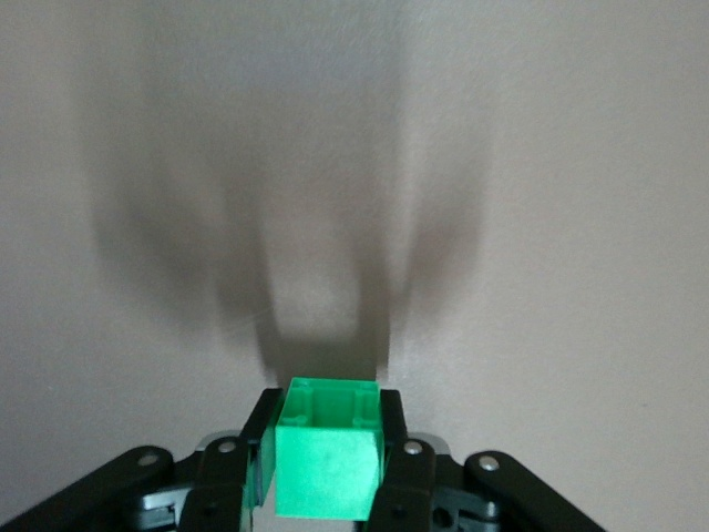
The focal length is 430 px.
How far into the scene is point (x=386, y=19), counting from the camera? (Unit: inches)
Roughly 5.4 in.
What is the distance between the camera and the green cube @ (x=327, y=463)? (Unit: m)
0.128 m or so.
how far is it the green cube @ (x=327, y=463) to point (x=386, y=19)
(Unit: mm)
141 mm or so.
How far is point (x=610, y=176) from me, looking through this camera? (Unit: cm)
Roughly 15.5 cm.
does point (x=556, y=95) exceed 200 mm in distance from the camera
No
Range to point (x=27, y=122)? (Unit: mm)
Roughly 139 mm.
